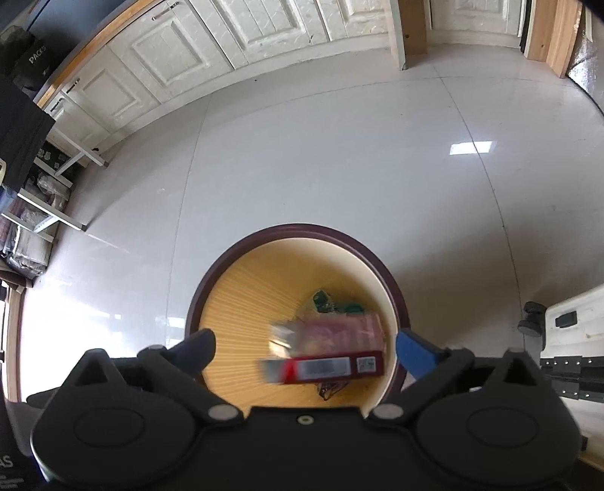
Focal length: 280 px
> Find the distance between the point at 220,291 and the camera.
33.2 centimetres
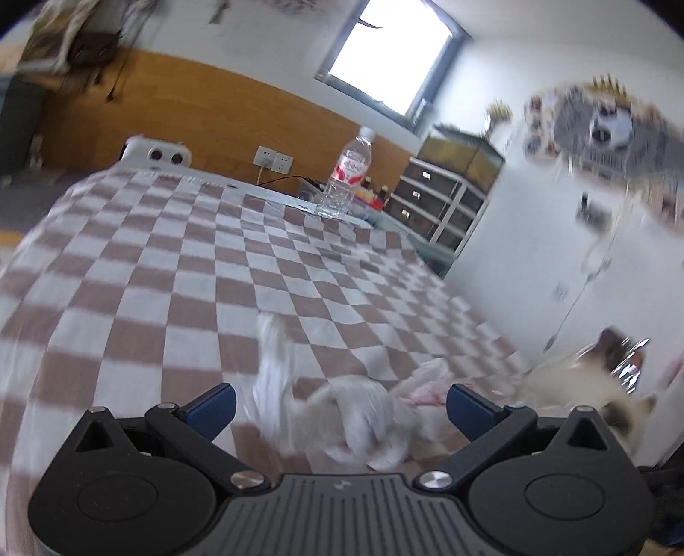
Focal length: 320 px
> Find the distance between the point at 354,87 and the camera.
121.4 centimetres
